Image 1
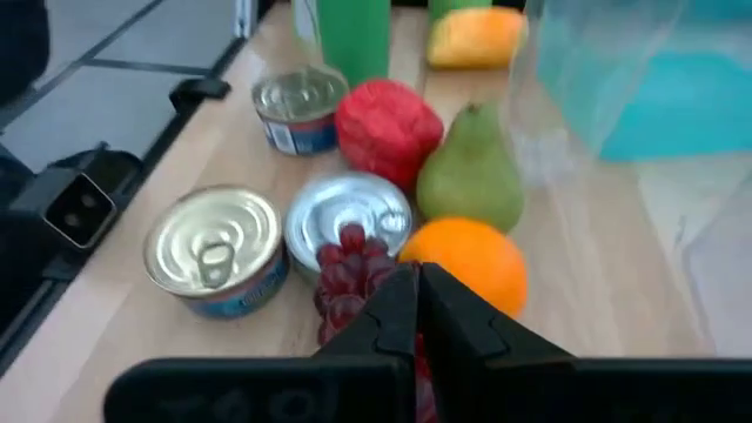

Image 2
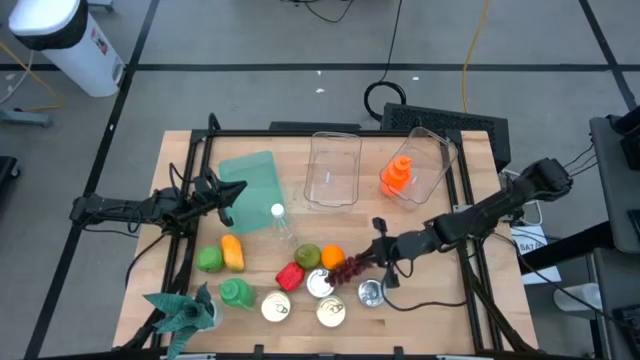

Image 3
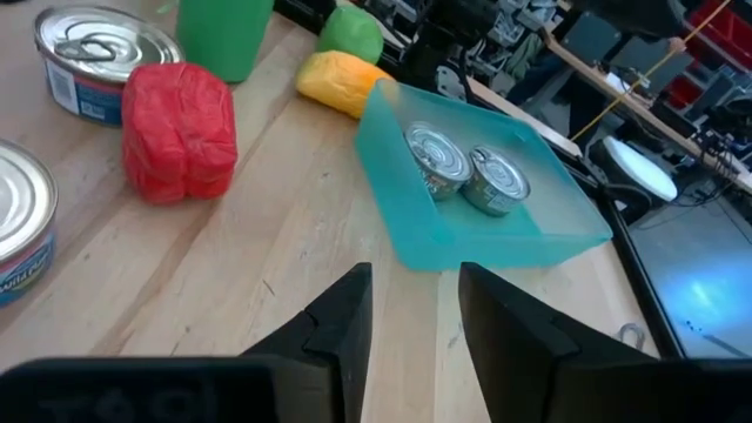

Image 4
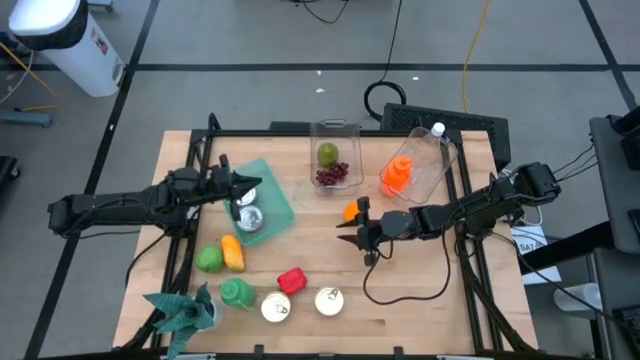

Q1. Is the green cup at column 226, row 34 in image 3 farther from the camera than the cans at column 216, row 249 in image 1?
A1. yes

